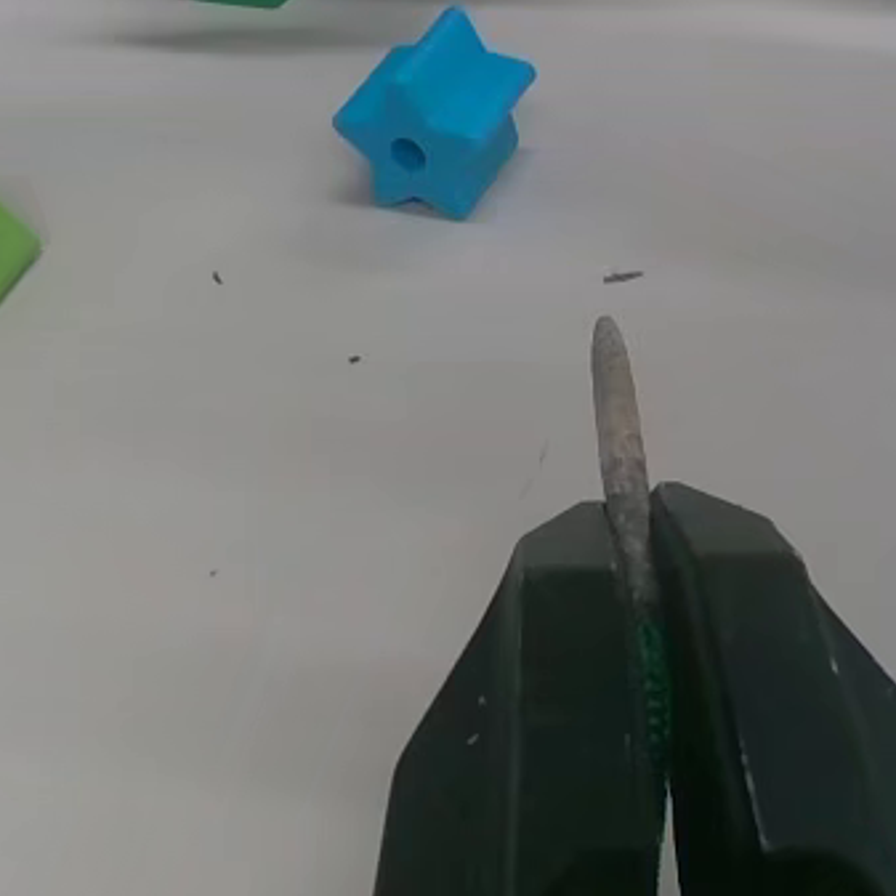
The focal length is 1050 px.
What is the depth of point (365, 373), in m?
0.181
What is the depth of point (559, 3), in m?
0.266
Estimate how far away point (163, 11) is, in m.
0.284
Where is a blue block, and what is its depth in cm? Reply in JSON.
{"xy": [429, 112], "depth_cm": 19.4}
